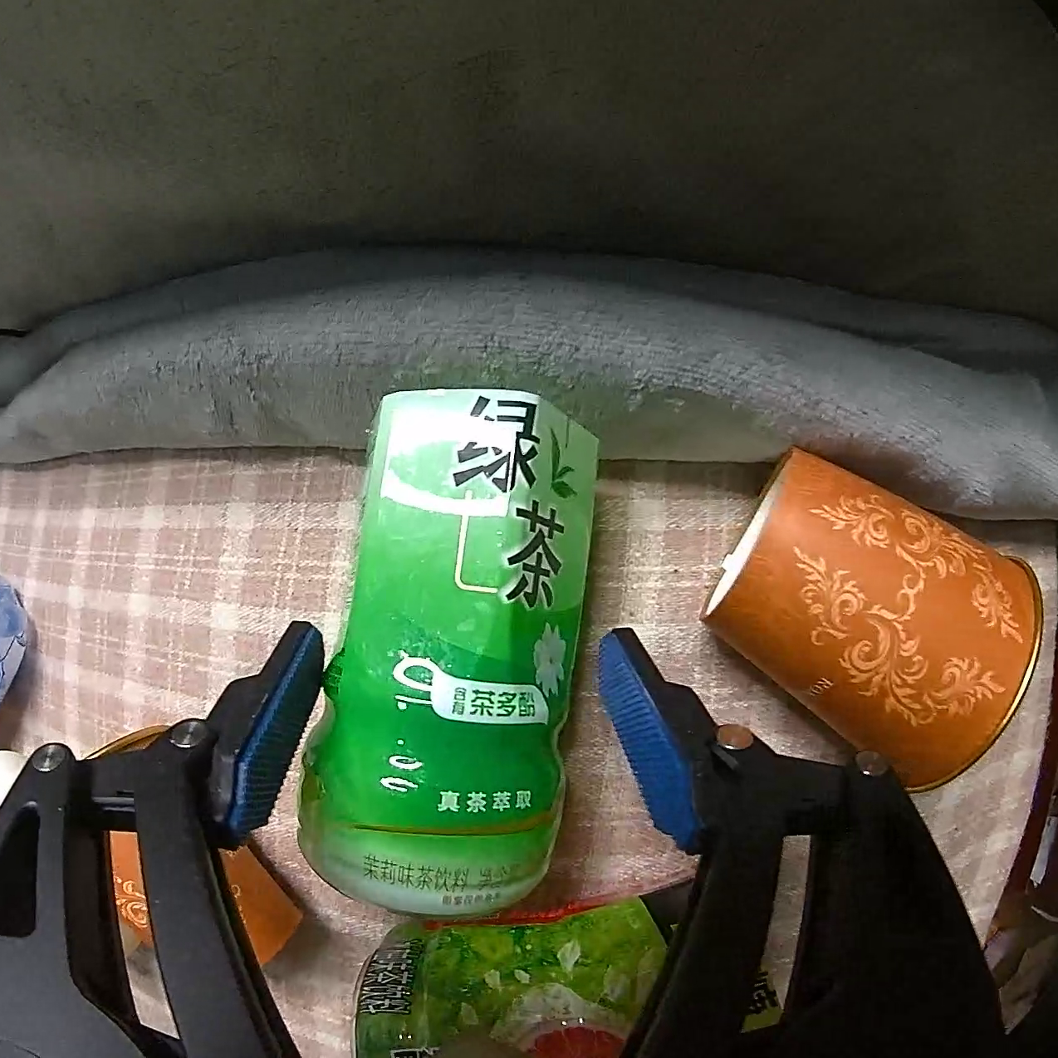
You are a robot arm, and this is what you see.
Please check if the green tea cup at (463, 642)'s width goes beyond 10 cm. Reply YES or NO.
NO
So how far away from us is the grey blanket roll at (453, 352) in this picture?
Roughly 12.7 cm
Please estimate how far the orange patterned cup at (885, 619) lies from the green tea cup at (463, 642).
Roughly 9.3 cm
